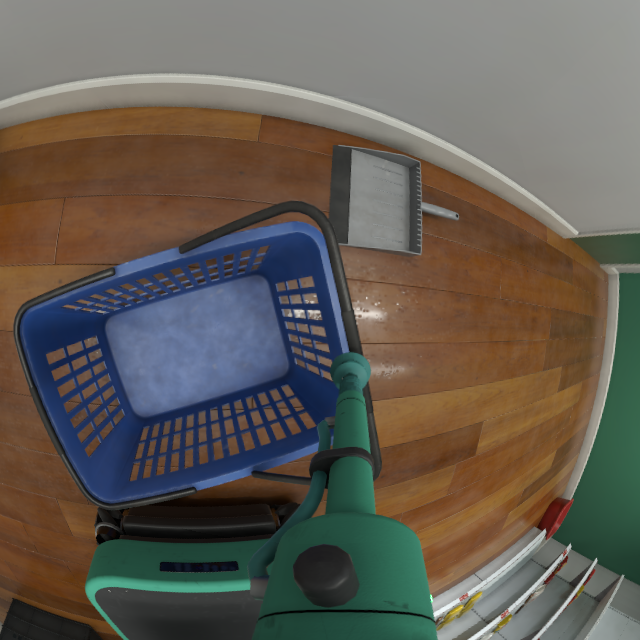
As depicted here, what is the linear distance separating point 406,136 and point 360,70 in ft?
0.765

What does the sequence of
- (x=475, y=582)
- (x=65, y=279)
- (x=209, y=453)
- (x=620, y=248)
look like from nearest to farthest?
(x=209, y=453), (x=65, y=279), (x=620, y=248), (x=475, y=582)

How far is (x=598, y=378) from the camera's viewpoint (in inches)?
57.12

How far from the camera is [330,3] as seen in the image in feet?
0.718

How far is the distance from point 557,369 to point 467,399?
0.757 metres

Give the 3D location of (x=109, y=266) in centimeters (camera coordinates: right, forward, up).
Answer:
(-40.3, 43.7, 10.3)

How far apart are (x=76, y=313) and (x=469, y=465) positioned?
3.869 feet

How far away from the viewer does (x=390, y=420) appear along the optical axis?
685 mm

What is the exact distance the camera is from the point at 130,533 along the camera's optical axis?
1.219 ft

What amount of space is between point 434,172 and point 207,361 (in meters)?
0.745

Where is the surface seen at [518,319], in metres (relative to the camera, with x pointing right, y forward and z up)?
(0.720, 0.862, 0.002)

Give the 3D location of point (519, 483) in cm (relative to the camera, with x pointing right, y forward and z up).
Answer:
(103.5, 105.3, -84.8)

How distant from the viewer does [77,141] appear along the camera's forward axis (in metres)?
0.368

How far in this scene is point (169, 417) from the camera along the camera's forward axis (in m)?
0.475

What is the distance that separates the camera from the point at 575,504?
1388 mm

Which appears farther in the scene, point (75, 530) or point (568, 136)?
point (75, 530)

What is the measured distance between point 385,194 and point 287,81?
0.343 m

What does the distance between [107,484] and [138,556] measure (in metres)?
0.174

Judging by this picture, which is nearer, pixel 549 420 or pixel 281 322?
pixel 281 322

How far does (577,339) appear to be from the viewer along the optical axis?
1.144 m

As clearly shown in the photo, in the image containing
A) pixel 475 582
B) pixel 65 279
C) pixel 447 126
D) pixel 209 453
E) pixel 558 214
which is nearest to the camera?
pixel 209 453

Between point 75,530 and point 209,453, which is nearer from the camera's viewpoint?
point 209,453

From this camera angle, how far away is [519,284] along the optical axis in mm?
852
